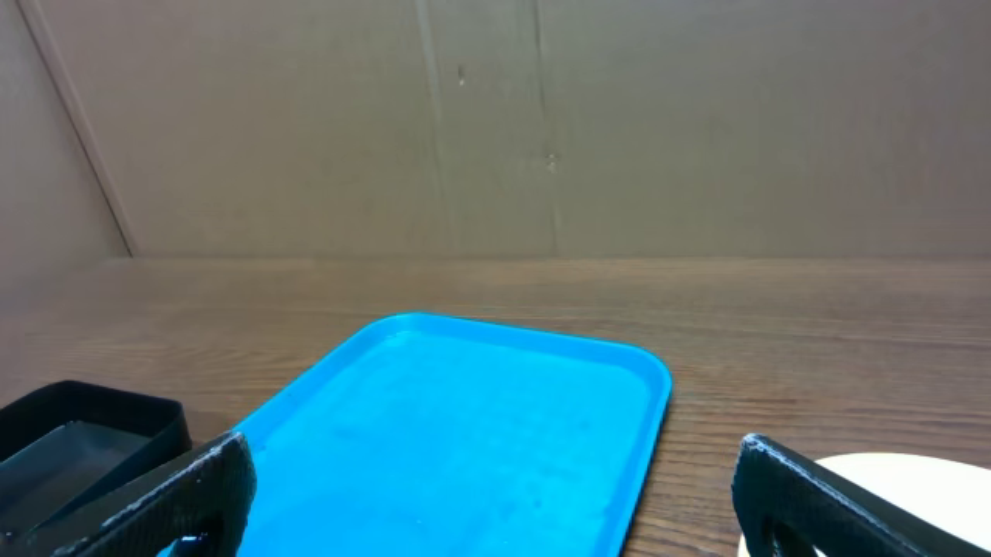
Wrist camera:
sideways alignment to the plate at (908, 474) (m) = right by 0.221
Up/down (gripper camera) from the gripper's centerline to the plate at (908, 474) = down
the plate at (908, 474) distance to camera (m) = 0.265
